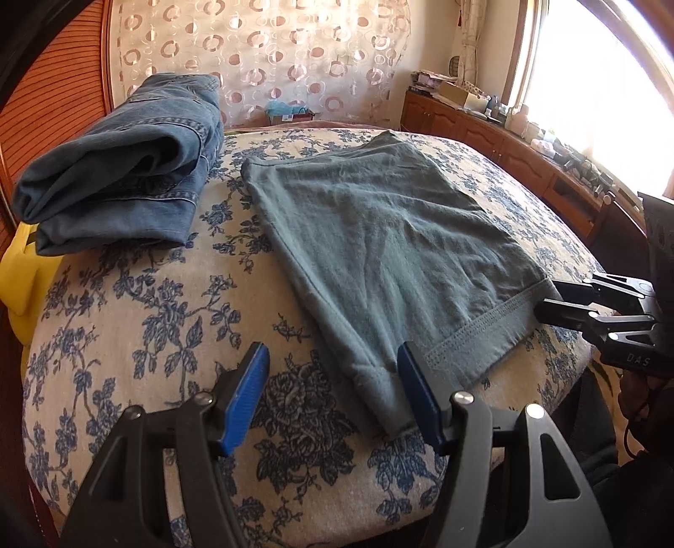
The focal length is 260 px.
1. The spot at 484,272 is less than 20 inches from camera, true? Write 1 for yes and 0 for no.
1
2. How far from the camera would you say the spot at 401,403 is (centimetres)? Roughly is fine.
11 centimetres
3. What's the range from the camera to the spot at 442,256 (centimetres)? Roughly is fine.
18 centimetres
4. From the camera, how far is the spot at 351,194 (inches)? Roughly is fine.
9 inches
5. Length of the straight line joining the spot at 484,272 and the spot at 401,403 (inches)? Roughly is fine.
5 inches
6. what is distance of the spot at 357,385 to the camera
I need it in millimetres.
113 millimetres
